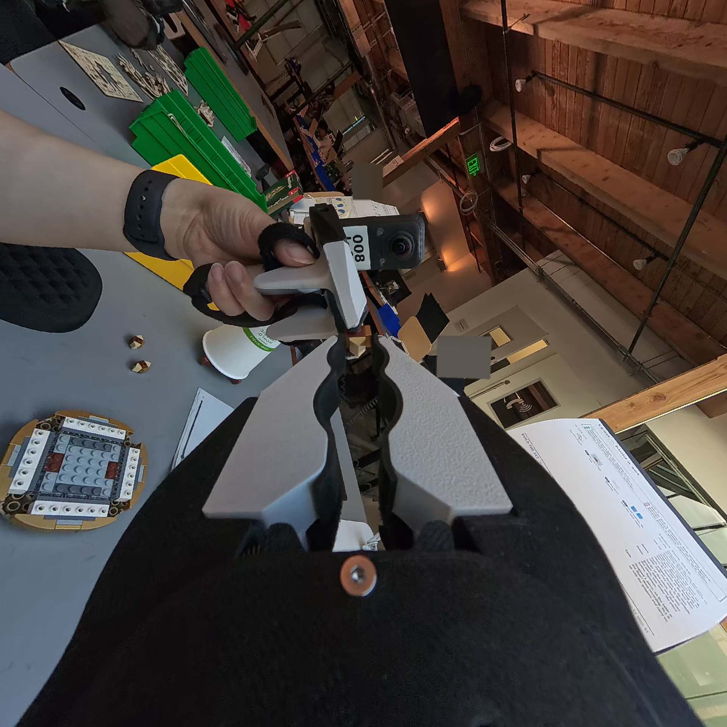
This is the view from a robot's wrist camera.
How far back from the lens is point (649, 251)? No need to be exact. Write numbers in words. Eleven feet.
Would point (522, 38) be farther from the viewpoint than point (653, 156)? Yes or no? Yes.
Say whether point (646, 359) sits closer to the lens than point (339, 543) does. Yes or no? No.
